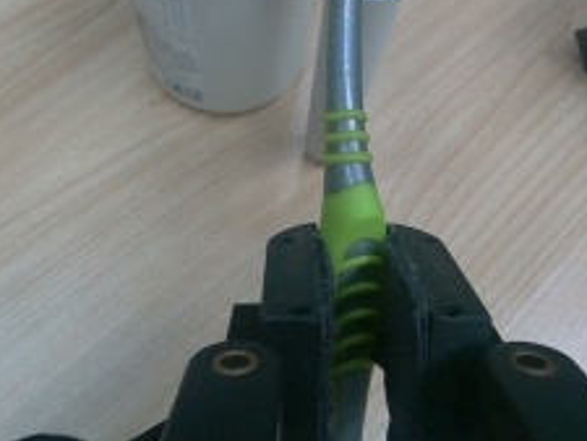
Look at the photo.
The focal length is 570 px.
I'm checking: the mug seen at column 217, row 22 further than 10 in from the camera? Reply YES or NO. NO
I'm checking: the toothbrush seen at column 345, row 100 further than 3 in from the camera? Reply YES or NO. YES
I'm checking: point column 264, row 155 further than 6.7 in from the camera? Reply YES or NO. YES
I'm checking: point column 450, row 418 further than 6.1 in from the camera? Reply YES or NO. NO
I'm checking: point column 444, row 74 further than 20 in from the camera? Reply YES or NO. NO
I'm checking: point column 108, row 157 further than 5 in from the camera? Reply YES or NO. YES
